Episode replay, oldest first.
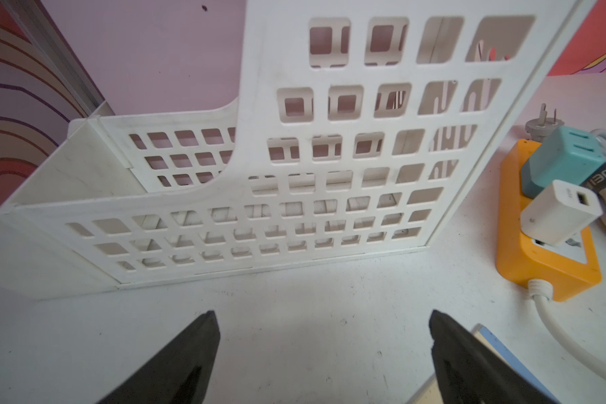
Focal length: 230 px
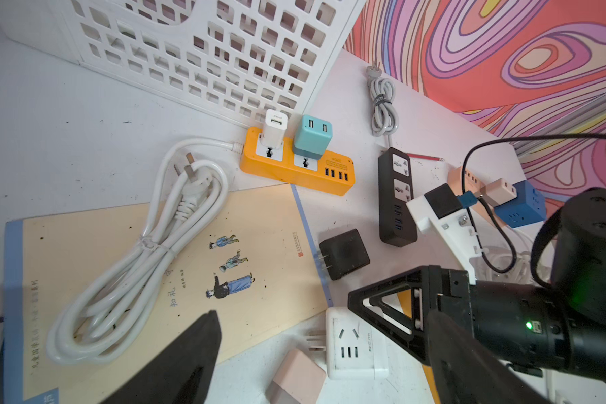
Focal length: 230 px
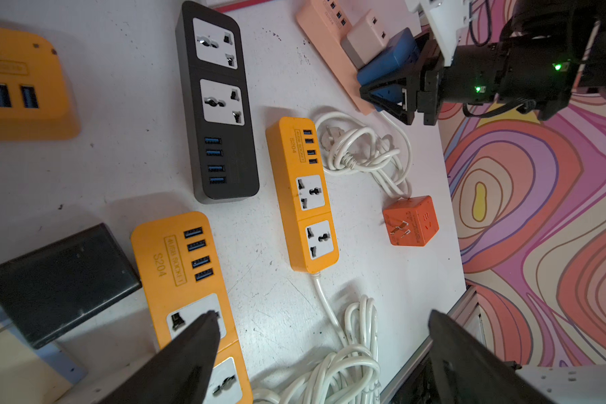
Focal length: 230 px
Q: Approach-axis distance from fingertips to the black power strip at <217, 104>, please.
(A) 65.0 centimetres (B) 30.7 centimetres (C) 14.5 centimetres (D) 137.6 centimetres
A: C
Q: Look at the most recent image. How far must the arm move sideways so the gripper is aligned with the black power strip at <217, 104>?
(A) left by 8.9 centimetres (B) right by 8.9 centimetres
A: A
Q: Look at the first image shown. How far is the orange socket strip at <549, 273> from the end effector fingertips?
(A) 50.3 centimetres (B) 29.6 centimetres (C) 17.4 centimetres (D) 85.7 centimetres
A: C
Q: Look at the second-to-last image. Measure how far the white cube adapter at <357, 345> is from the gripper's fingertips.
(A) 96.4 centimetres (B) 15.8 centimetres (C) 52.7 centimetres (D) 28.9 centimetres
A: B
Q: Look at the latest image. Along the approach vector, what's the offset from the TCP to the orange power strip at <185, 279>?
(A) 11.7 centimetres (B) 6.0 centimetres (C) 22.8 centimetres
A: B
